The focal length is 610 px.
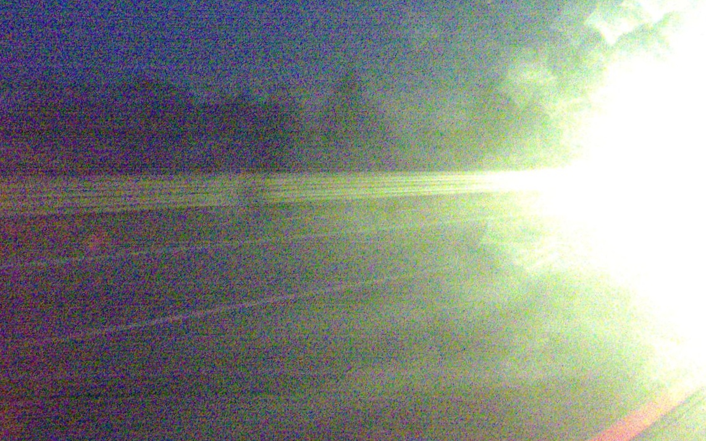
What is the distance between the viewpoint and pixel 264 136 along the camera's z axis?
232 feet

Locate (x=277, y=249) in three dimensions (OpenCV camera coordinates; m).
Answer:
(-1.24, 0.45, 10.03)

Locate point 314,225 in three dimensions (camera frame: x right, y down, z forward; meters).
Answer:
(-0.86, 0.09, 13.51)

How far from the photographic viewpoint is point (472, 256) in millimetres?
9621

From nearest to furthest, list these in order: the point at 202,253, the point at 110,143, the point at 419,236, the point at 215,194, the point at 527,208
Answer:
the point at 202,253
the point at 419,236
the point at 215,194
the point at 527,208
the point at 110,143

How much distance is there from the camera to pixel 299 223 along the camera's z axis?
13679 mm

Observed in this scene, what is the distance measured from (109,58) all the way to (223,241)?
860cm

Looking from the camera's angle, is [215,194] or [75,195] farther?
[215,194]

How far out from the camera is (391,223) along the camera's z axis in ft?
46.7

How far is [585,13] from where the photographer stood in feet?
8.95

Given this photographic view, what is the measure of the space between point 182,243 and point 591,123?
5718cm

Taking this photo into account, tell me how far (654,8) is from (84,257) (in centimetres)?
823

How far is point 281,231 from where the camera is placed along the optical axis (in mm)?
12233

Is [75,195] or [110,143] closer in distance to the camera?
[75,195]

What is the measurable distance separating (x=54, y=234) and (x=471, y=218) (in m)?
9.63

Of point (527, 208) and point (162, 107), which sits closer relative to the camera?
point (527, 208)

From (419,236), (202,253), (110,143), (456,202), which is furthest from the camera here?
(110,143)

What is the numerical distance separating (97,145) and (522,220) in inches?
2336

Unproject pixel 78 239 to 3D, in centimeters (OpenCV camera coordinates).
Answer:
(-522, 36, 1138)

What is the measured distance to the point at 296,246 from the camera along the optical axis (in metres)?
10.3

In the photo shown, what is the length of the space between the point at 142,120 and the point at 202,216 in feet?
191

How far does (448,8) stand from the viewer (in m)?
1.29

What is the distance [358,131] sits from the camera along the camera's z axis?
6534 cm
